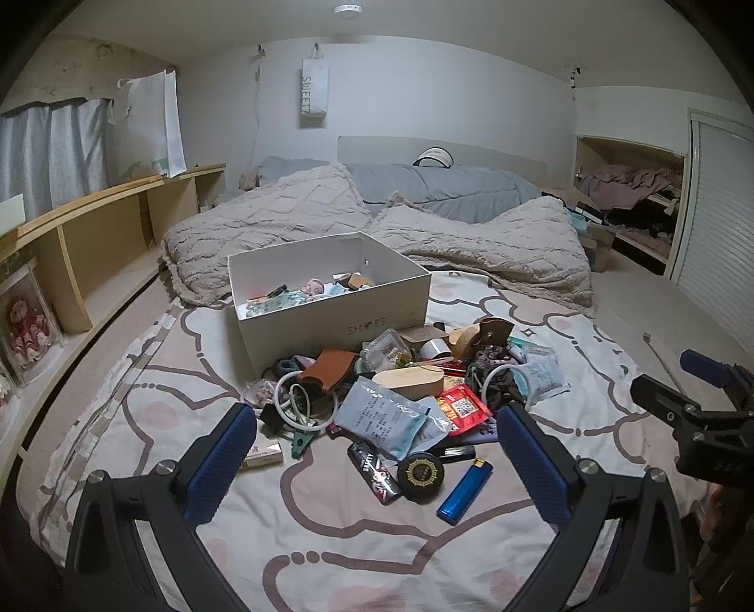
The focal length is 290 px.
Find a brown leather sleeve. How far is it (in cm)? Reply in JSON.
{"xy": [330, 367], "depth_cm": 36.5}
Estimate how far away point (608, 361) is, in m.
0.412
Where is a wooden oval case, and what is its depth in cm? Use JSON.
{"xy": [409, 382], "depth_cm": 34.1}
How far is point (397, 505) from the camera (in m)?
0.244
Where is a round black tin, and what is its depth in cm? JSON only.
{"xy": [421, 472], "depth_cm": 26.3}
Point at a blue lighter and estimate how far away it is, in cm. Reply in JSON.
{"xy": [464, 490], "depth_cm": 24.9}
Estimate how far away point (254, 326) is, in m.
0.349
